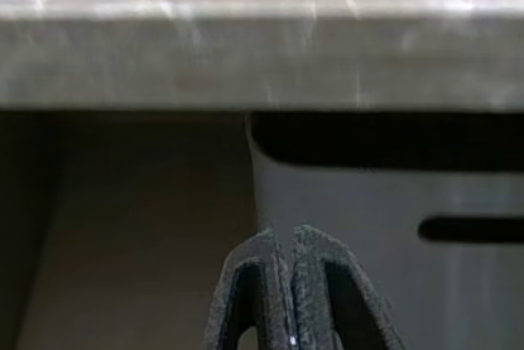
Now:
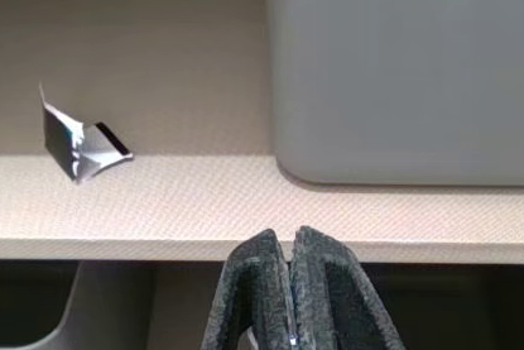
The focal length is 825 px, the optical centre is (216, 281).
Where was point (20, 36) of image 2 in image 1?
[86, 303]
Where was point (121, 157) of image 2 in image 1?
out of view
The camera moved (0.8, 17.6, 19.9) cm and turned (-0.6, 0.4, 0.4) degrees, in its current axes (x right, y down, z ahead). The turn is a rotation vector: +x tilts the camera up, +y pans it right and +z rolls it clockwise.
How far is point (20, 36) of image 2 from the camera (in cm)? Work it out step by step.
Match in image 1: (86, 303)
Lens distortion: small
With the camera's turn undone = (86, 303) rotated by (0.6, -0.4, -0.4) degrees = (80, 295)
Shift in y = 295 - 36 = 259 px
Pixels from centre = 295 - 281 = 14 px
Depth = (focal length * move down - pixels from centre * move ahead) / shift = (825 * 17.6 - 14 * 19.9) / 259 = (14520 - 278.6) / 259 = 14241.4 / 259 = 55.0 cm
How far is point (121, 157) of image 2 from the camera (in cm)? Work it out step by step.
Match in image 1: out of view, so can't triangulate
Depth ≈ 44.9 cm
